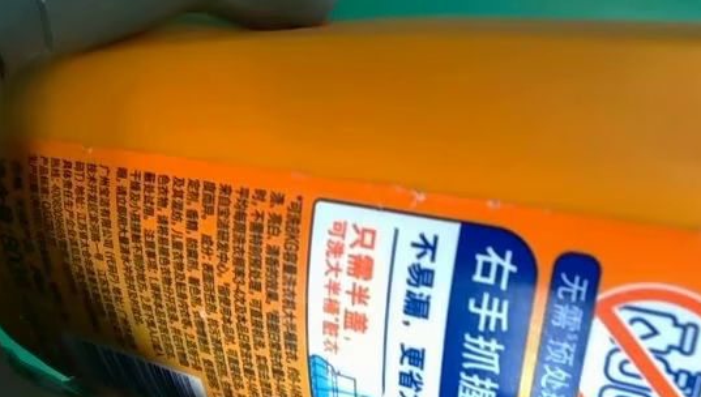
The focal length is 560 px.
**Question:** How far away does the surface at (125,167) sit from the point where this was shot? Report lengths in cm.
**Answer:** 8.8 centimeters

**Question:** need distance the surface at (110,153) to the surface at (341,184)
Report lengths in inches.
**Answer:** 1.5 inches

